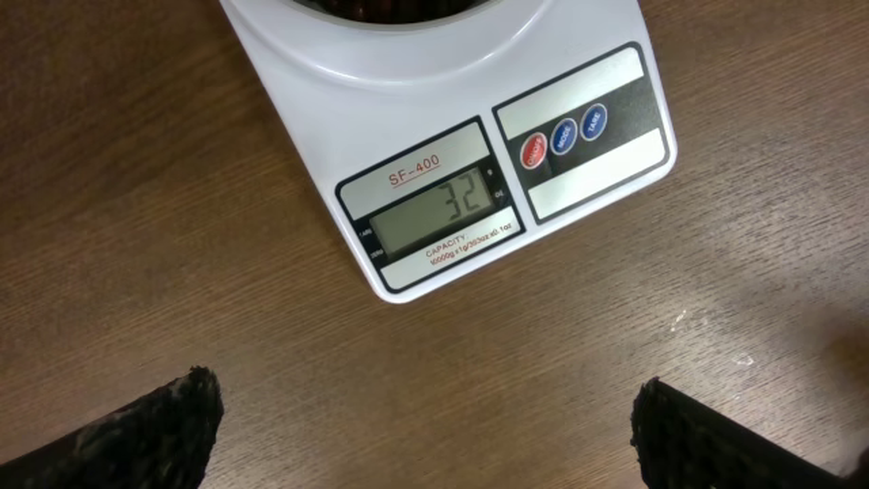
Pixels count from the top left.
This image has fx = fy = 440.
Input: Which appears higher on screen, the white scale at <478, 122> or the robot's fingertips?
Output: The white scale at <478, 122> is higher in the image.
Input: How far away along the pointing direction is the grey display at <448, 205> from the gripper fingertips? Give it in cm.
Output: Approx. 10.8 cm.
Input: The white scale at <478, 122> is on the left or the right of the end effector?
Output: Easy: right.
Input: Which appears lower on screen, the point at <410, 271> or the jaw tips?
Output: The jaw tips are lower in the image.
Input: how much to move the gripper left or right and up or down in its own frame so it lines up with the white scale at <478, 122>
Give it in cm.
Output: Shift 1.9 cm right and 3.7 cm up.
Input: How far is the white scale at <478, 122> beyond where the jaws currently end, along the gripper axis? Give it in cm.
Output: 11.6 cm.
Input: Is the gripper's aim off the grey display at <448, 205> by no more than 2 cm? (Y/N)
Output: Y.
